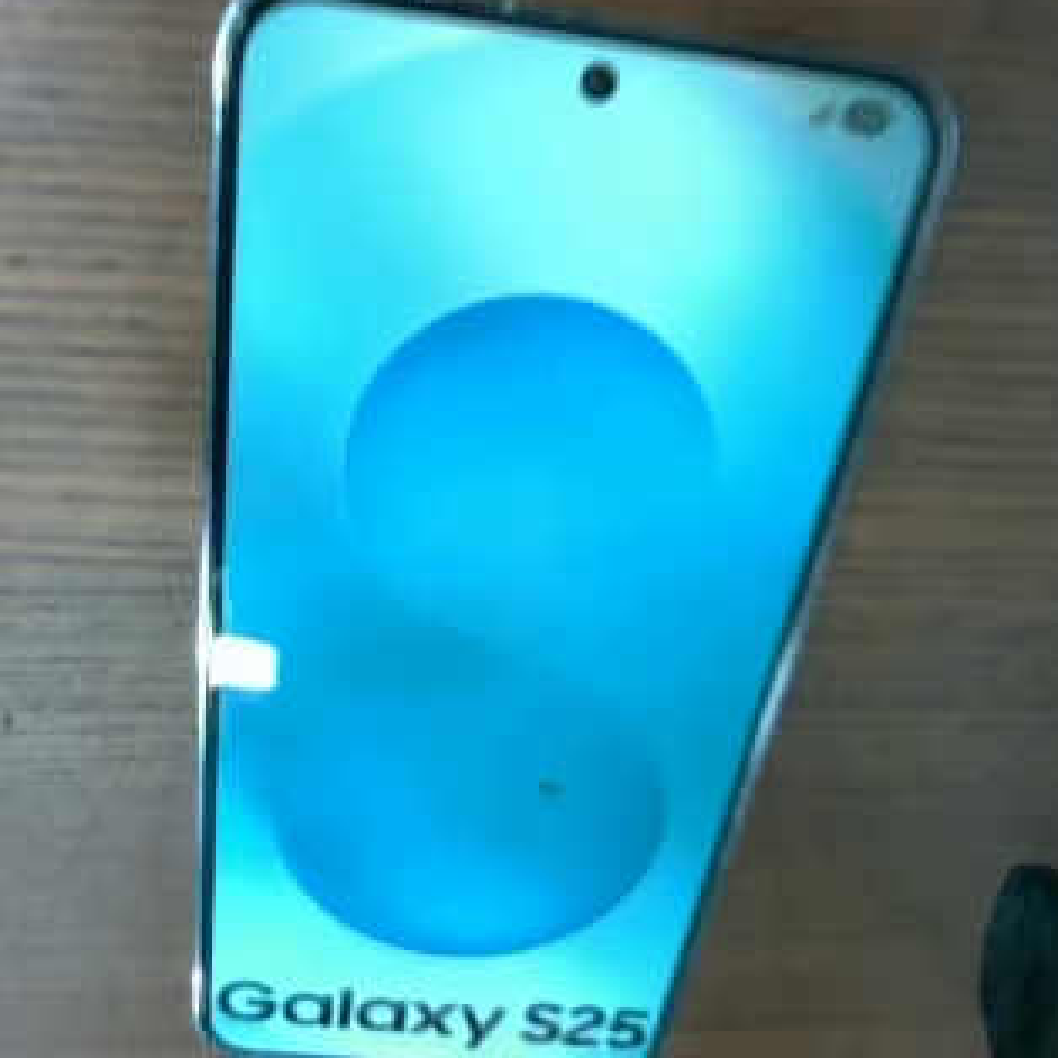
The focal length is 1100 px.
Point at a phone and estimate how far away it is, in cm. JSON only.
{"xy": [571, 224], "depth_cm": 10.7}
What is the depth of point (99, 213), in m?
0.115
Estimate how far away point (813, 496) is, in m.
0.122
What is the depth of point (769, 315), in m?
0.112
